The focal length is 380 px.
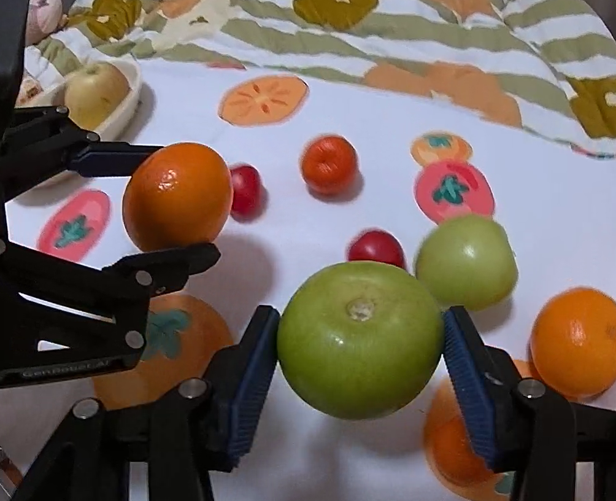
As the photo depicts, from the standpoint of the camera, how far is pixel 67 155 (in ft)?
0.50

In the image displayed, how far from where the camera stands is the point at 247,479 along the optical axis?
165mm

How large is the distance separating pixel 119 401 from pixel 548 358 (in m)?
0.23

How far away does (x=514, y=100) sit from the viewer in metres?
0.53

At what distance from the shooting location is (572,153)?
254mm

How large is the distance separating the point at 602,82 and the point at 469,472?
0.81 meters

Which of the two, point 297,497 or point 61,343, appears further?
point 297,497

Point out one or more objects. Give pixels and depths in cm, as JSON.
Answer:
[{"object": "red cherry tomato", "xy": [377, 247], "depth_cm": 20.2}, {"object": "smaller green apple", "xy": [465, 262], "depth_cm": 16.9}, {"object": "small reddish-orange fruit", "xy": [329, 165], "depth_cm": 23.6}, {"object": "striped quilt", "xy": [418, 15], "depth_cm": 66.4}, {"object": "large green apple", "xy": [360, 339], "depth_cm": 9.8}]

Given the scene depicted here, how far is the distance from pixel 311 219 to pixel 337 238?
0.077 ft

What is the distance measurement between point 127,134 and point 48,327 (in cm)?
28.0

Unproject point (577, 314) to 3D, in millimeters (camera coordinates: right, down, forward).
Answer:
(127, 34, 146)

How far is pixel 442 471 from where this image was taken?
14.4 centimetres

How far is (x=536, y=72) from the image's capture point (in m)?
0.55

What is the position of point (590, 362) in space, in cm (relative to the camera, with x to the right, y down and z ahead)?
(12.9, 5.6, 13.4)

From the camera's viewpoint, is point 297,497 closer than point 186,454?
No

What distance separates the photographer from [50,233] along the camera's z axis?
10.78 inches

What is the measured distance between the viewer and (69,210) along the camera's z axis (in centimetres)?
28.5

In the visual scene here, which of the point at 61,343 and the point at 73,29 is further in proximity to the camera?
the point at 73,29
